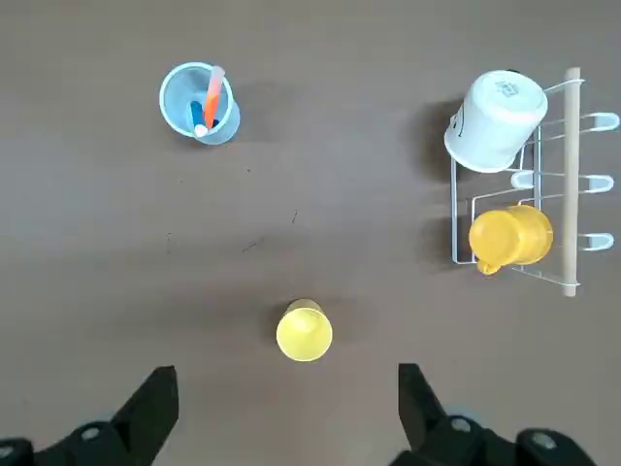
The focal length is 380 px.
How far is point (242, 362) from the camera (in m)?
0.60
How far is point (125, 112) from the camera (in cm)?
55.2
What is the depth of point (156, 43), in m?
0.54
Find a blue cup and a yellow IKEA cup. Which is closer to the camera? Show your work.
Blue cup: pixel (186, 83), depth ≈ 48.1 cm
Yellow IKEA cup: pixel (514, 235), depth ≈ 41.8 cm
Compare the depths: 41.8 < 48.1
Closer: yellow IKEA cup
